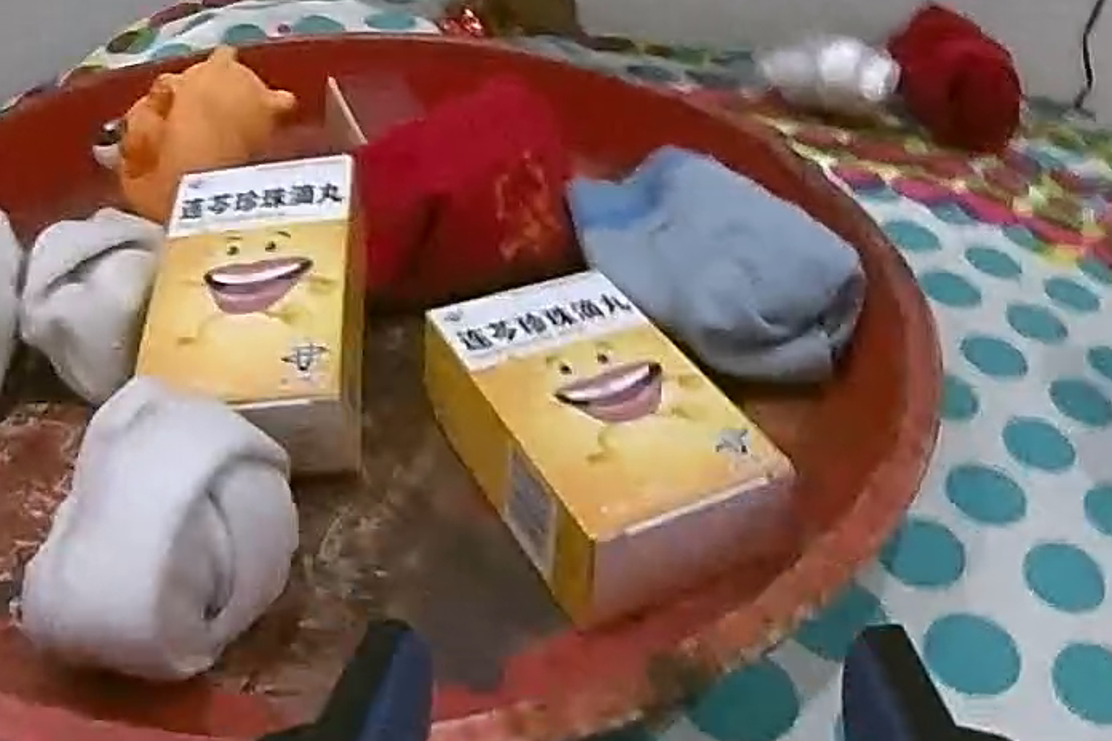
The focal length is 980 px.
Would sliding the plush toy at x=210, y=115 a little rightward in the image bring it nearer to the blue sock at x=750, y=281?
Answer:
yes
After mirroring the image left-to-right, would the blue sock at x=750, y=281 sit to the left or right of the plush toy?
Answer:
left
